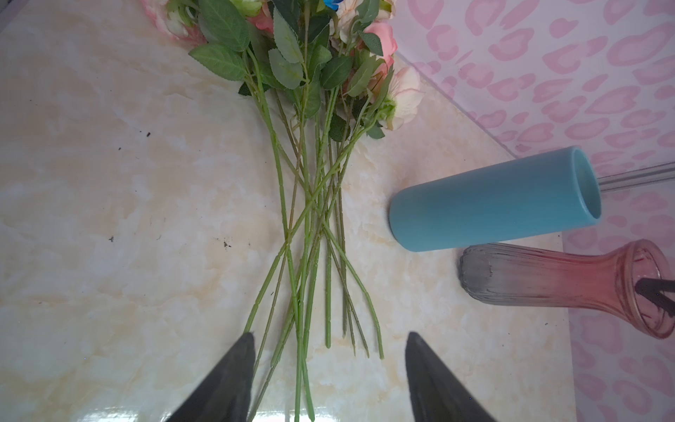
1. Suppose the bloom seen at (404, 95) stays put and the vase seen at (507, 274) is blown toward it. Would the vase seen at (507, 274) drift to the right in the photo?
No
2. If pixel rows were numbered from the bottom of the photo upward, which of the vase seen at (507, 274) or the bloom seen at (404, 95) would sit on a lower-numbered row?
The vase
3. If this photo were flipped upside down, would the vase seen at (507, 274) appear below the bloom seen at (404, 95)?
No
4. In a left-right flipped copy of this image, is the gripper to the right or left of the bloom seen at (404, 95)?
Right
